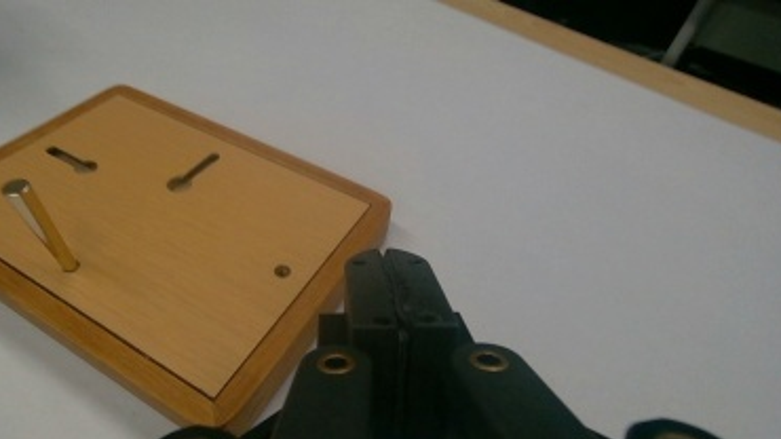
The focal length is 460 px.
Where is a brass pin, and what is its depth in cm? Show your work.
Location: (43, 224)
Endpoints: (11, 182), (77, 266)
Apparent span = √((77 − 11)² + (266 − 182)²) = 107 px
True span ≈ 3.7 cm
Depth = focal length × true span ÷ apparent span = 460 × 3.7 ÷ 107 = 15.9 cm
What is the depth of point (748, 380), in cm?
18.0
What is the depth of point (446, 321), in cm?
7.5
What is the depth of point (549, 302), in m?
0.20
